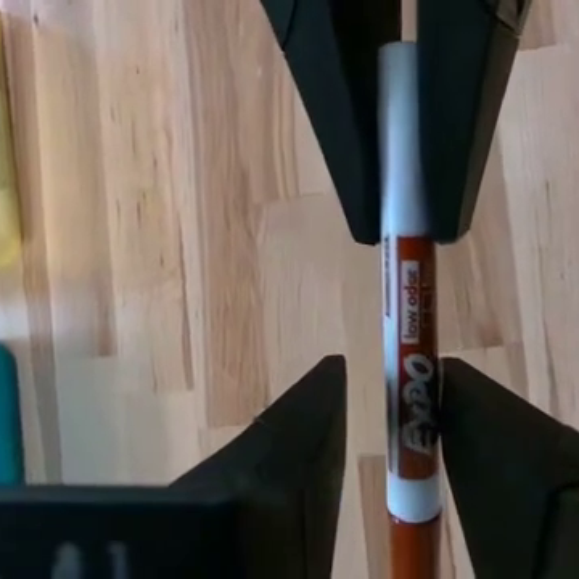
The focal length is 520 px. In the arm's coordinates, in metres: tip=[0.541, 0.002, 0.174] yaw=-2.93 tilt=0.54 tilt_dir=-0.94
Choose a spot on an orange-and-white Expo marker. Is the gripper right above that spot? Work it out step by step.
Orange-and-white Expo marker: at (409, 348)
Going straight down, the gripper lands at: (400, 385)
Gap right in the picture: about 0.004 m
Gap up in the picture: about 0.007 m
Picture right, in the arm's axes = (cos(yaw), sin(yaw)) = (cos(-2.93), sin(-2.93)) = (-0.978, -0.210)
Picture up, in the arm's axes = (-sin(yaw), cos(yaw)) = (0.210, -0.978)
Move = gap right * picture right + gap up * picture up = 0.004 * (-0.978, -0.210) + 0.007 * (0.210, -0.978) = (-0.002, -0.008) m
Goal = tip + move = (0.541, 0.002) + (-0.002, -0.008) = (0.539, -0.006) m
Distance to move = sqrt((-0.002)^2 + (-0.008)^2) = 0.008 m
Lined up (within 0.02 m)? 0.008 < 0.02, so yes
